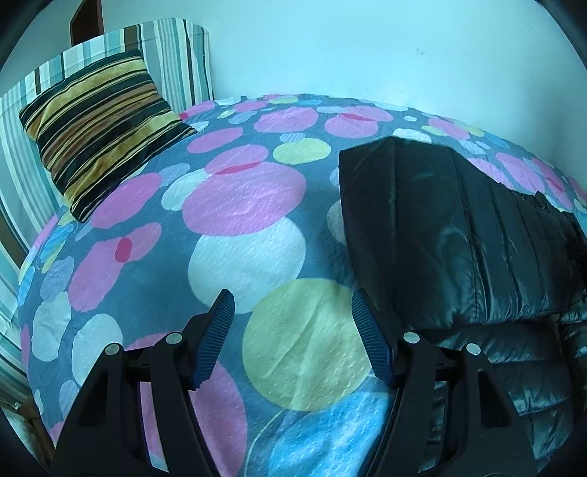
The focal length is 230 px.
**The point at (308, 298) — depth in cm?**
17.6

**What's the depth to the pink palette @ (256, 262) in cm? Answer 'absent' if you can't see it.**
absent

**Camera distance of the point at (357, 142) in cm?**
37.4

